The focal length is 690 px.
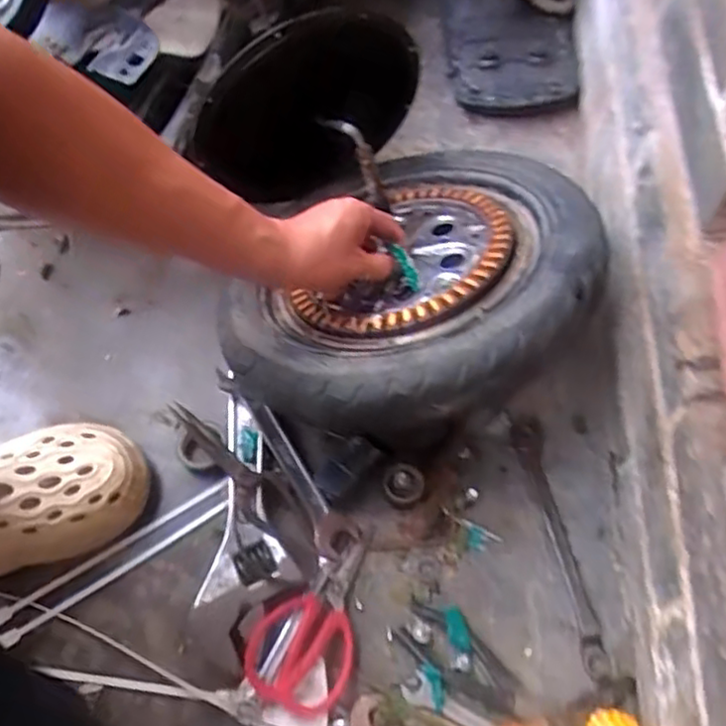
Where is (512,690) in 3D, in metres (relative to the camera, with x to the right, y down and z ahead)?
(0.122, 0.269, 0.562)

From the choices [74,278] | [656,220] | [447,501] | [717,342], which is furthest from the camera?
[74,278]

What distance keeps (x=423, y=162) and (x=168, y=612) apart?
507 millimetres

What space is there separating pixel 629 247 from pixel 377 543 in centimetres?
35.3

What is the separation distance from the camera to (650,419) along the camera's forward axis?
0.562 meters

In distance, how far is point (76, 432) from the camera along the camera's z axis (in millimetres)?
629

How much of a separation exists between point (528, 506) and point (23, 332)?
1.789 feet

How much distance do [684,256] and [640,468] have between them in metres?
0.182

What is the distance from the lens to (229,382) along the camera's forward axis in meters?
0.661

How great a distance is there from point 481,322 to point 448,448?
0.168m

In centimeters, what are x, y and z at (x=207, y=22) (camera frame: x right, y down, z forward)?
(-17.0, -37.3, 75.0)

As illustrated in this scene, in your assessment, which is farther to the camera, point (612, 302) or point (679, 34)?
point (612, 302)

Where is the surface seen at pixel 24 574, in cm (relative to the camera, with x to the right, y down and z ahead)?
(-29.9, 18.7, 60.5)

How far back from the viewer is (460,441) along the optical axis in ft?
2.119

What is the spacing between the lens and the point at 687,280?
0.522 meters

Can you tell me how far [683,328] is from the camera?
0.514 meters

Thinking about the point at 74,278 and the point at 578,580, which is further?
the point at 74,278

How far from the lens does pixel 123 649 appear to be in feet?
1.906

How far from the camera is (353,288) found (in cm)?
55.4

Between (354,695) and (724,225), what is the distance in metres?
0.469

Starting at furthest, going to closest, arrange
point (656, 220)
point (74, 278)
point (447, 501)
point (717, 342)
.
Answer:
point (74, 278) > point (447, 501) > point (656, 220) > point (717, 342)

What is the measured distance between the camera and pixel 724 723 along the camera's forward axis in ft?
1.368

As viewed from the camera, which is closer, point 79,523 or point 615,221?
point 79,523
